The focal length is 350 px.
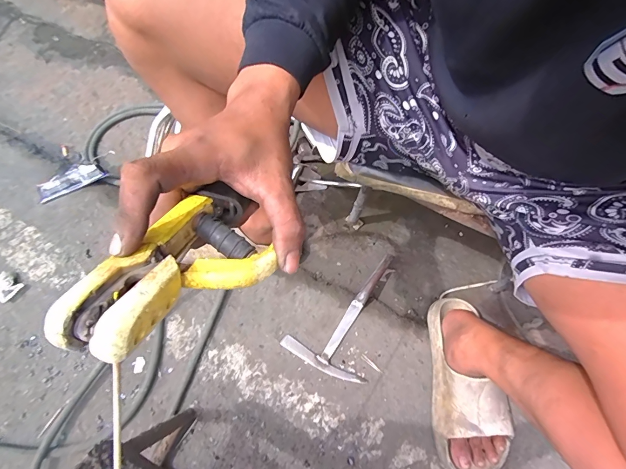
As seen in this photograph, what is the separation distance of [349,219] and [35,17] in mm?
1248

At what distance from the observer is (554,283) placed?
1.178ft

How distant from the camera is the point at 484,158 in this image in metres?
0.403

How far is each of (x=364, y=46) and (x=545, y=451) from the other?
0.704m

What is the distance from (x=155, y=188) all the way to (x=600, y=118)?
0.912 ft

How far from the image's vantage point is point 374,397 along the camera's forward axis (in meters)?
0.634

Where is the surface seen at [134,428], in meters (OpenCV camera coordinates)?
(-0.316, 0.344, 0.609)

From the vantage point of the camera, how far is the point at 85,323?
0.536 feet

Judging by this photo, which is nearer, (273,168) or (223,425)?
(273,168)

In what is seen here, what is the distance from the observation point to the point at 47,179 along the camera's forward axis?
83.8 cm

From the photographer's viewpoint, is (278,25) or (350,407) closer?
(278,25)

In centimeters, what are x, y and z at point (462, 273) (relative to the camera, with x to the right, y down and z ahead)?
(33.9, 8.8, 78.8)

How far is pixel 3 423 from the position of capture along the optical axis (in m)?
0.626

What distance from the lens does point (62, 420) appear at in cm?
61.0

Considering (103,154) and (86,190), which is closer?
(86,190)

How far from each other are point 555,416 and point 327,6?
451 millimetres

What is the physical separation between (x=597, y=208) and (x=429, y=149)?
186 millimetres

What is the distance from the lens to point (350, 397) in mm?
634

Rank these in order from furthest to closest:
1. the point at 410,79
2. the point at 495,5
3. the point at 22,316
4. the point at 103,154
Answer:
the point at 103,154
the point at 22,316
the point at 410,79
the point at 495,5

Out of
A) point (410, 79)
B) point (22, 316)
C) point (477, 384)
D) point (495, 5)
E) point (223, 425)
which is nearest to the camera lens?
point (495, 5)

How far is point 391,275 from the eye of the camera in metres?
0.787

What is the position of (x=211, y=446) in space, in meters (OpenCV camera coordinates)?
(-0.179, 0.373, 0.605)

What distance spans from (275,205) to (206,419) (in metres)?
0.546
